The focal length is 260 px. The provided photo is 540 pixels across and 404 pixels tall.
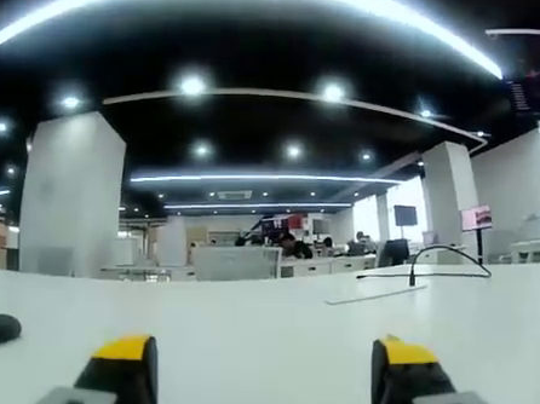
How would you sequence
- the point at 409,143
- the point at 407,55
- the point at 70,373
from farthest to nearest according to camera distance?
the point at 409,143
the point at 407,55
the point at 70,373

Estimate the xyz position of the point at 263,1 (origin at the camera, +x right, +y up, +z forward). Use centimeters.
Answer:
(-3.7, 178.0, 174.3)

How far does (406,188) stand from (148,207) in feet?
21.226

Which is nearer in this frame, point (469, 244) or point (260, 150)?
point (469, 244)

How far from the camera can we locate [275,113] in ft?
11.841

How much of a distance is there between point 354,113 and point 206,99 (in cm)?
216.1

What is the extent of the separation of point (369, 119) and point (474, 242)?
264.5 centimetres

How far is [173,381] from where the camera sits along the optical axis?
18.2 centimetres

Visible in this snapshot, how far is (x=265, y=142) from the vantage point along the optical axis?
440.4 centimetres

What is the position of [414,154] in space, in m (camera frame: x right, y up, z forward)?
(3.035, 1.040, 4.685)

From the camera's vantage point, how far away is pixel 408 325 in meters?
0.297

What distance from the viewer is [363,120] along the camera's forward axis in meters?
3.747

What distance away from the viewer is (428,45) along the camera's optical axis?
200.1 centimetres

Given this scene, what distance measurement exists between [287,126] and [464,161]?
10.545 ft

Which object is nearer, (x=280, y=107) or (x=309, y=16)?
(x=309, y=16)

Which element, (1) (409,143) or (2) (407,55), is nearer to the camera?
(2) (407,55)

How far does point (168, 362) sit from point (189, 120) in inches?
150.52

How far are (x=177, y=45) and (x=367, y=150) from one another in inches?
153.37

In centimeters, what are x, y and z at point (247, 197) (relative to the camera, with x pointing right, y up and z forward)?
(-50.6, 9.7, 579.5)

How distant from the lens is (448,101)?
2.881 meters

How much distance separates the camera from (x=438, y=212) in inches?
148.41

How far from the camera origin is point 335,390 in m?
0.165

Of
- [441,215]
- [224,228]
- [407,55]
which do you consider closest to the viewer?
[407,55]
